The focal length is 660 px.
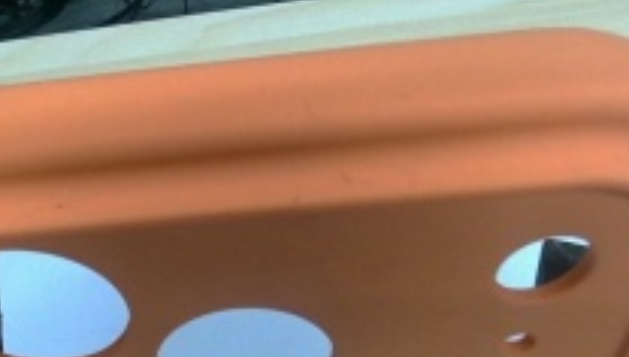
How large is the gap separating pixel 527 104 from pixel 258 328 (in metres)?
0.16

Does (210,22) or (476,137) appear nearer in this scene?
(476,137)

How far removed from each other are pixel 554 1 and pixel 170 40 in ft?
0.54

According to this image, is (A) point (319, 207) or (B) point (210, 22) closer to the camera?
(A) point (319, 207)

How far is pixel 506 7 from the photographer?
30.4 centimetres

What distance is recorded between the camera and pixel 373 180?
0.168ft

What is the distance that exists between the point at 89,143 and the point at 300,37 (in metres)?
0.25

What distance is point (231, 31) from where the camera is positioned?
0.29 meters

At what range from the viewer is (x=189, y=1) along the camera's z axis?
50.95 inches

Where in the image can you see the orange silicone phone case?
[291,310]

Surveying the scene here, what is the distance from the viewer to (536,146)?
5.3 centimetres

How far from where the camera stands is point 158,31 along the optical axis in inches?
11.63

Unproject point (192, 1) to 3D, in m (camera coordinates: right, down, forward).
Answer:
(-0.244, -0.345, 1.294)

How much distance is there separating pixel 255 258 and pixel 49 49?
270 millimetres

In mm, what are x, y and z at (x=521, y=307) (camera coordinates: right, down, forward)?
(19, 12, 64)

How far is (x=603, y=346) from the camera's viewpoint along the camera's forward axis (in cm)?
6.9

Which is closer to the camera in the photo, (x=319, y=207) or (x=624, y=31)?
(x=319, y=207)

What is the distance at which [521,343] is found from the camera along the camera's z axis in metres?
0.07
